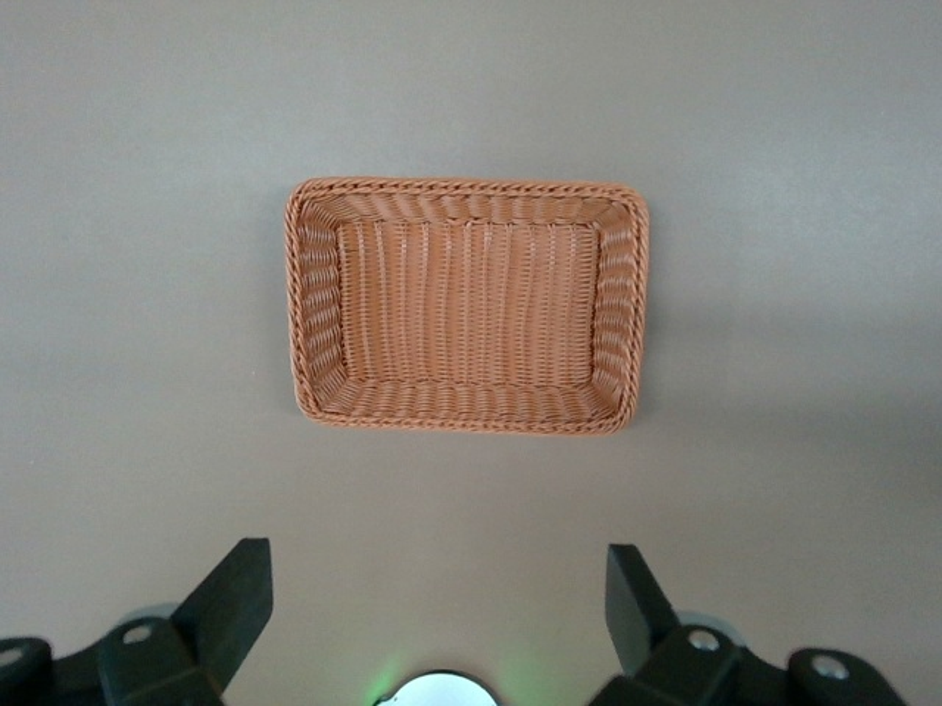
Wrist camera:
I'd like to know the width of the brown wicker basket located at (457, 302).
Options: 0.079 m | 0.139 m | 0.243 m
0.243 m

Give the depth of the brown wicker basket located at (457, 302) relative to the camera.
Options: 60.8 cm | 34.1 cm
60.8 cm

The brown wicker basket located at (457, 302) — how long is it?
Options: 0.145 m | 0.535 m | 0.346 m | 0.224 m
0.346 m

